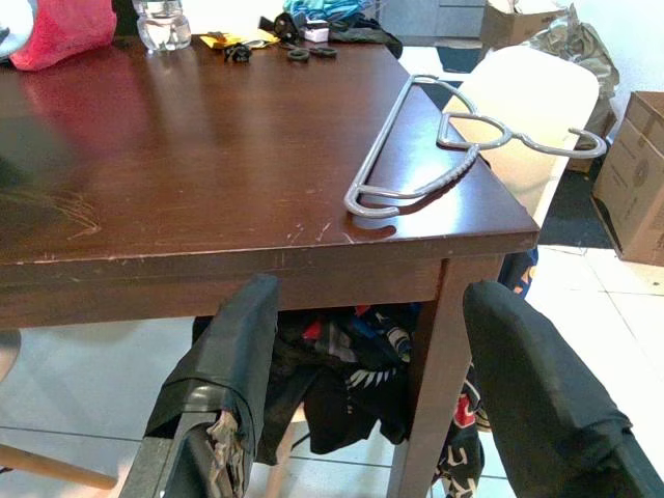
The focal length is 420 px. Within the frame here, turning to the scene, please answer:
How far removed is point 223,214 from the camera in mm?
285

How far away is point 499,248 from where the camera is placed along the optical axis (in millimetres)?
277

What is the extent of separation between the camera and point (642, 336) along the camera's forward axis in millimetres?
1084

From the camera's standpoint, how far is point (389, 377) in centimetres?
45.8

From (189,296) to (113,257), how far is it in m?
0.055

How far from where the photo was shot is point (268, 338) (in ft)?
0.294

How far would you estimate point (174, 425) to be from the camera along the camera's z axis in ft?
0.214

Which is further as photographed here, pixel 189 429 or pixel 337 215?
pixel 337 215

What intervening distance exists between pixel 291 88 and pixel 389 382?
36.9cm

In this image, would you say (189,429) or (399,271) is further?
(399,271)

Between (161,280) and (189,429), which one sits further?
(161,280)

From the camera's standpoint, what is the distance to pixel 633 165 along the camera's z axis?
50.17 inches

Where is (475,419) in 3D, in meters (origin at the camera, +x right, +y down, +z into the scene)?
(0.166, 0.205, 0.488)

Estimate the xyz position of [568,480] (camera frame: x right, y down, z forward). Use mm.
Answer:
(36, 37, 65)

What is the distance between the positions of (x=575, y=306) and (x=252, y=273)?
46.26 inches

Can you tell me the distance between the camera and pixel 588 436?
62 millimetres

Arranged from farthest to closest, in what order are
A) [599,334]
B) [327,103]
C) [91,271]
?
[599,334], [327,103], [91,271]

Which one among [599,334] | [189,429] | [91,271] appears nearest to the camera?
[189,429]

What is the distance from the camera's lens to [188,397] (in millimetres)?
66

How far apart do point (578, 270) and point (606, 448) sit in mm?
1420

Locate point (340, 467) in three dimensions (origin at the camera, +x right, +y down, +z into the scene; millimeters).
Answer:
(15, 452, 846)

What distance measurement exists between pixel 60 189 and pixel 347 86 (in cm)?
34.8

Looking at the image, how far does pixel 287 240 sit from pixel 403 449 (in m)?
0.357
